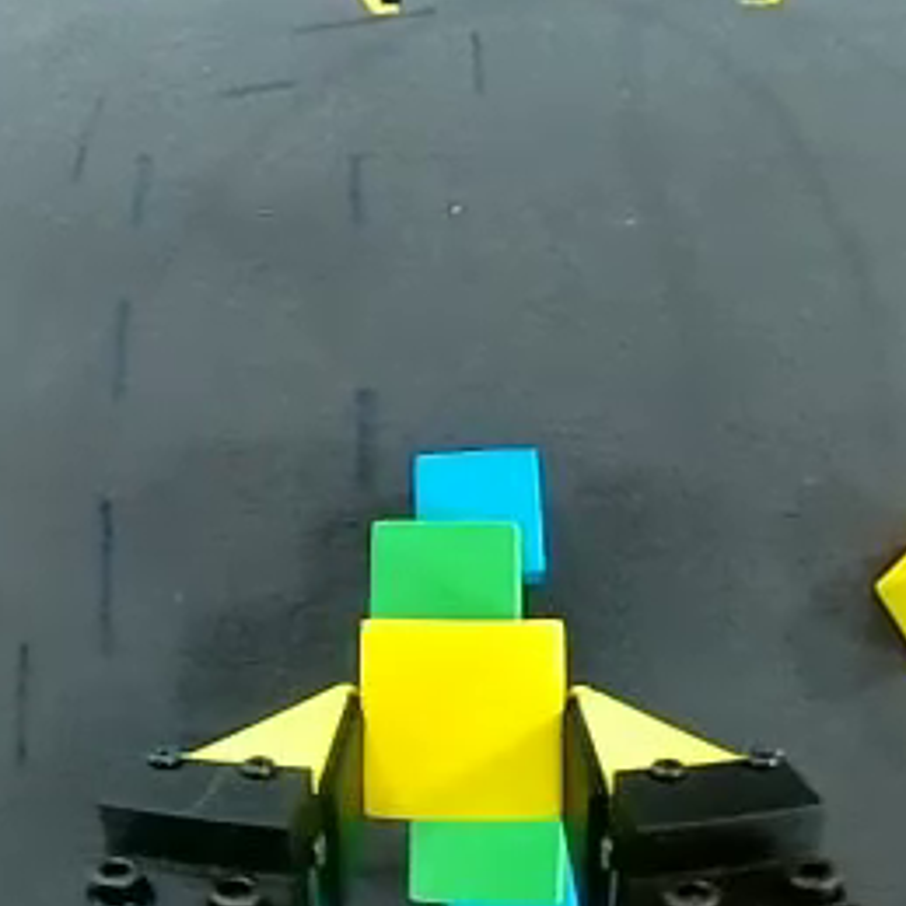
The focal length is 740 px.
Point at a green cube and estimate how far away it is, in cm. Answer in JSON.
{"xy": [439, 568], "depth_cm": 14.0}
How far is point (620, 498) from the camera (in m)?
0.202
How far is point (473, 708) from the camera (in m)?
0.113
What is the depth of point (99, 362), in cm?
22.8
